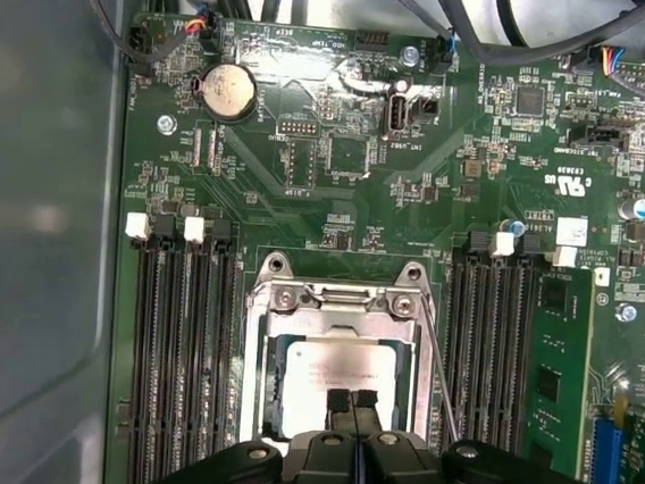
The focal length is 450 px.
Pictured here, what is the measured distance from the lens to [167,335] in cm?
17.7

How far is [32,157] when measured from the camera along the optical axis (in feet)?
0.40

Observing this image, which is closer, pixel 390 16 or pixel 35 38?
pixel 35 38

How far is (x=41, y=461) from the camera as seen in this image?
140 mm

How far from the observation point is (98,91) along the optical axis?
6.19 inches

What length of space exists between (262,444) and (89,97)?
0.12 metres

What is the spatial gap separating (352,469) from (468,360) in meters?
0.10

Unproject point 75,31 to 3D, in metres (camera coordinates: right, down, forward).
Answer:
(-0.076, -0.065, 0.138)

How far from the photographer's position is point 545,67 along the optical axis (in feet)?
0.60

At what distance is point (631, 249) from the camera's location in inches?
7.38

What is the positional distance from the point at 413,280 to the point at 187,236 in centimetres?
8.9

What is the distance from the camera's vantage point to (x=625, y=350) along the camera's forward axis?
18.9 cm

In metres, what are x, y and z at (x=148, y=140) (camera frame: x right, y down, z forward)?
(-0.068, -0.040, 0.176)

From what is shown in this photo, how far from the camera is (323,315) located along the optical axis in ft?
0.58

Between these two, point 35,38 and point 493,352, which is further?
point 493,352

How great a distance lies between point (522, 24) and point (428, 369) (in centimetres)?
15.6

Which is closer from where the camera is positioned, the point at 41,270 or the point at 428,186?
the point at 41,270

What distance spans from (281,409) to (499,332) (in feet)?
0.30

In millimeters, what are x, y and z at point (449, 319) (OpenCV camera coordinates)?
(52, 32, 183)

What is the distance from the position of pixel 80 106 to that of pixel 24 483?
0.12 meters

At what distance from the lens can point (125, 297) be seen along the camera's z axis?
17.6 cm
